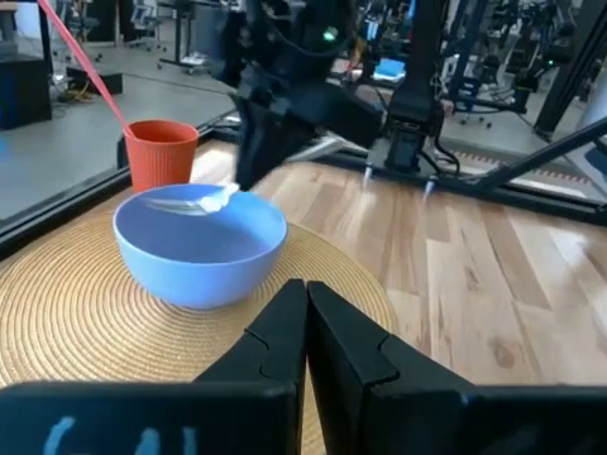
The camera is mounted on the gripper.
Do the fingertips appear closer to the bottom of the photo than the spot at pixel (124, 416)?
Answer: no
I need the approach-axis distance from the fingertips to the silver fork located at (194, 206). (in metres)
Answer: about 0.305 m
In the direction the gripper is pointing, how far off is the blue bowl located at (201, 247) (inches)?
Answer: about 11.4 in
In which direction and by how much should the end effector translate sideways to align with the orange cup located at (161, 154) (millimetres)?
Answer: left by 132 mm
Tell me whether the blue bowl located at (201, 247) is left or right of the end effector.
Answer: left
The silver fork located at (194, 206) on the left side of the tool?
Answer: yes
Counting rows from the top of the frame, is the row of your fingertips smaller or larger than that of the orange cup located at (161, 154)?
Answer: larger
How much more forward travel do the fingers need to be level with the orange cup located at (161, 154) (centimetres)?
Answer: about 34.0 cm
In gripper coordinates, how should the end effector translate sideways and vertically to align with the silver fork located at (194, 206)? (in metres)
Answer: left by 0.094 m, then down by 0.063 m
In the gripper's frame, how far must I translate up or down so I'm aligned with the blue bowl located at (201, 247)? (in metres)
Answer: down by 0.101 m
